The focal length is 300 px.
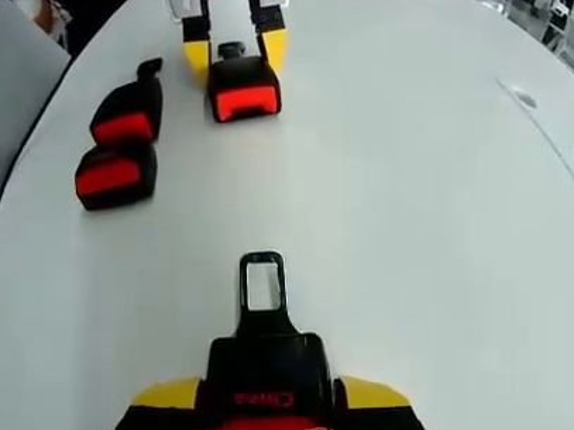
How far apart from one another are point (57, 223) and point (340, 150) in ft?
0.691

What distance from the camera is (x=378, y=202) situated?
7.26 inches

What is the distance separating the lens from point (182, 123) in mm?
224

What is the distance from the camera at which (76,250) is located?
155 millimetres

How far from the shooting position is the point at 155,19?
416mm

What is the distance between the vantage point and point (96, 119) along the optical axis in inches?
7.13

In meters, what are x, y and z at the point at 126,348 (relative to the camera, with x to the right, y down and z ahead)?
(-0.081, 0.066, 0.124)

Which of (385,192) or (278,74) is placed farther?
(278,74)

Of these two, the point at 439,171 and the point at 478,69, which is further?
the point at 478,69

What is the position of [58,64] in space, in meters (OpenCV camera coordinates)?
(-0.331, -0.247, 0.310)

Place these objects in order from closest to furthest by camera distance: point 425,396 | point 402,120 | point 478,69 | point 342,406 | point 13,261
point 342,406
point 425,396
point 13,261
point 402,120
point 478,69

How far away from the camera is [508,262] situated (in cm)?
16.5

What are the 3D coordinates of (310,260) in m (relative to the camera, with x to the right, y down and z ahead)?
(0.013, 0.024, 0.159)

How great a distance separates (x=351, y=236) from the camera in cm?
16.9

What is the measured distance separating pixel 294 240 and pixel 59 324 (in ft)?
0.482

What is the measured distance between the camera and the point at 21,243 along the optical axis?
0.511 ft

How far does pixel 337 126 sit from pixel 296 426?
0.669 feet

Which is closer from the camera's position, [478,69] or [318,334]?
[318,334]

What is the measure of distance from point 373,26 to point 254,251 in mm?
430

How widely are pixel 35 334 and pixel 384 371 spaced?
0.199 metres

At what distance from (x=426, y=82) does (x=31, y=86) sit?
501 millimetres

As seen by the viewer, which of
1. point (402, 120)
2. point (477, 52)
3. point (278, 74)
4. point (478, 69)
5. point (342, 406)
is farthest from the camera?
point (477, 52)

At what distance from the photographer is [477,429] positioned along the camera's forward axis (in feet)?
0.345
